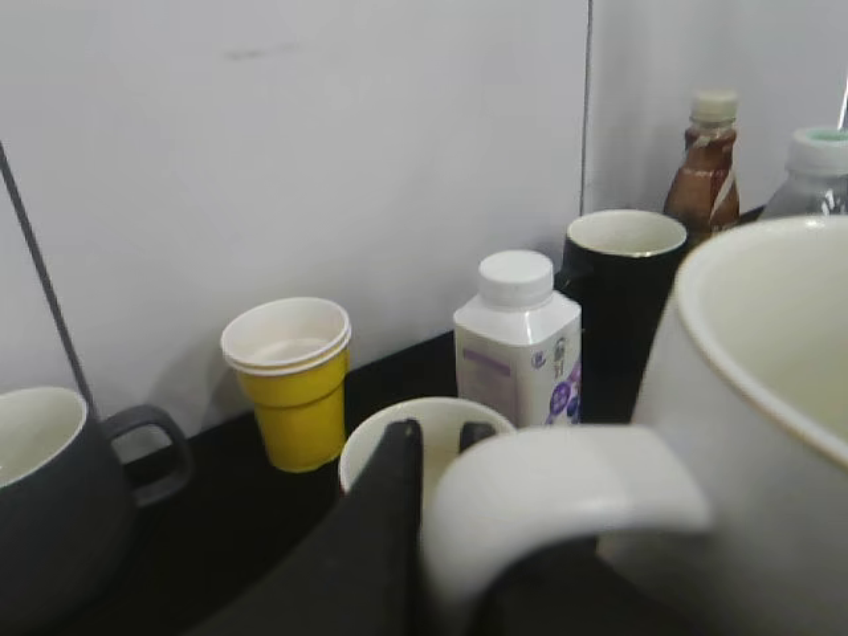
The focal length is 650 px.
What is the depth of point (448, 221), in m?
0.475
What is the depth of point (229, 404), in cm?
41.7
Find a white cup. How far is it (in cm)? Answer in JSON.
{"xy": [440, 416], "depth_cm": 29.3}
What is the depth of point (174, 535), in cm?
33.4
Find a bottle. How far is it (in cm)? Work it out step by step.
Position in the image: (517, 331)
Edges: (455, 339), (579, 339)
Apparent span = 579 - 455 = 124 px
Actual span ≈ 6.5 cm
Depth = focal length · actual span / apparent span = 650 · 6.5 / 124 = 34.1 cm
